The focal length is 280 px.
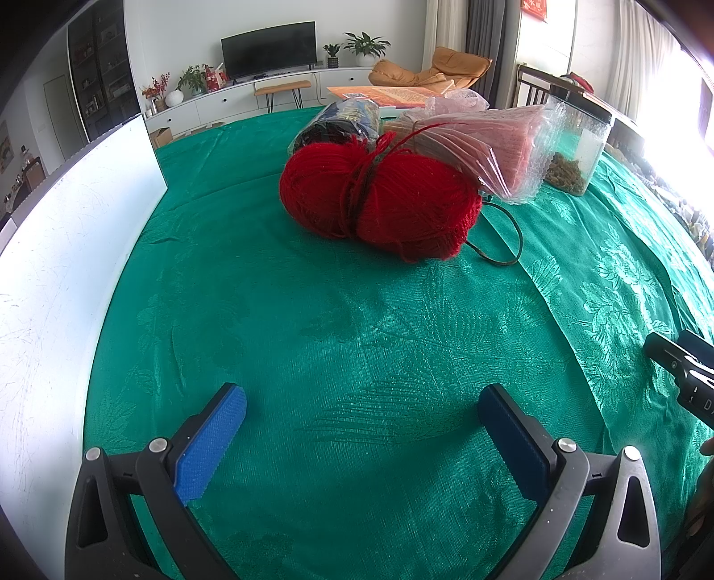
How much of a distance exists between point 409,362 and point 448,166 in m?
0.092

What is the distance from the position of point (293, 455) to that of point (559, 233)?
0.244 m

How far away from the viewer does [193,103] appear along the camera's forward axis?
1655 mm

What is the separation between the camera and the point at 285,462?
0.094m

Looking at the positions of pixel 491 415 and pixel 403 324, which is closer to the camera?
pixel 491 415

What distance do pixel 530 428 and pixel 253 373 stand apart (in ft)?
0.374

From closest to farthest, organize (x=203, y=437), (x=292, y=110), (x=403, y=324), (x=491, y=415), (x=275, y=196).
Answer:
(x=203, y=437) < (x=491, y=415) < (x=403, y=324) < (x=275, y=196) < (x=292, y=110)

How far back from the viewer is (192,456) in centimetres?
6.2

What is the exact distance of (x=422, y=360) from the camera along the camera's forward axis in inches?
4.78

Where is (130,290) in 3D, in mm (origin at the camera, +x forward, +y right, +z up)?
(147, -168, 11)

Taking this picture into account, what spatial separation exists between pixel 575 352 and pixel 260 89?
267.7cm

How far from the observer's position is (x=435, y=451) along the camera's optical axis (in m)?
0.097

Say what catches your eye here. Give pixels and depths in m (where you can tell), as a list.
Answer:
- white board (58, 250)
- clear bag (487, 147)
- green tabletop (357, 339): 0.128 m

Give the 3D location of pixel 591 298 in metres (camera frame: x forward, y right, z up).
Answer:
(0.143, 0.161, 0.006)

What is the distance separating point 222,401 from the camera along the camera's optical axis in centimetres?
8.9

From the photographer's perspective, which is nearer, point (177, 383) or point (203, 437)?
point (203, 437)

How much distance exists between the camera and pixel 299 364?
12.0 centimetres

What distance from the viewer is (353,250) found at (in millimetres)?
162
